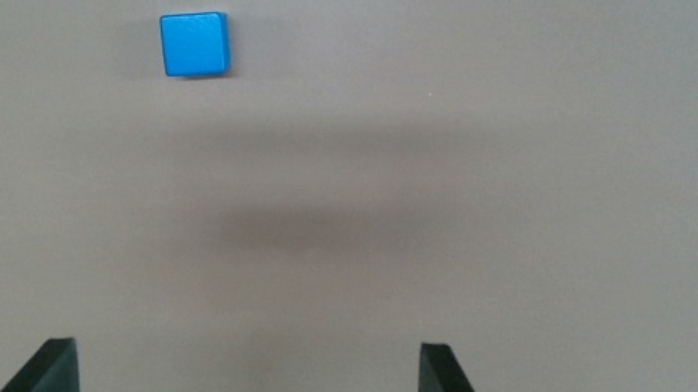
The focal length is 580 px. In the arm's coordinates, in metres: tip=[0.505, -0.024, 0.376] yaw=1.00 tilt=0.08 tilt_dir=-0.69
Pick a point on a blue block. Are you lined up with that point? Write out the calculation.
Blue block: at (192, 36)
Spot straight below the gripper: (279, 129)
Gap right in the picture: about -0.067 m
Gap up in the picture: about 0.086 m
Picture right, in the arm's axes = (cos(yaw), sin(yaw)) = (cos(1.00), sin(1.00)) = (0.540, 0.841)
Picture up, in the arm's axes = (-sin(yaw), cos(yaw)) = (-0.841, 0.540)
Move = gap right * picture right + gap up * picture up = -0.067 * (0.540, 0.841) + 0.086 * (-0.841, 0.540) = (-0.109, -0.010) m
Target = tip + move = (0.505, -0.024) + (-0.109, -0.010) = (0.396, -0.034) m
Distance to move = sqrt((-0.109)^2 + (-0.010)^2) = 0.109 m
Lined up (within 0.02 m)? 0.109 >= 0.02, so no
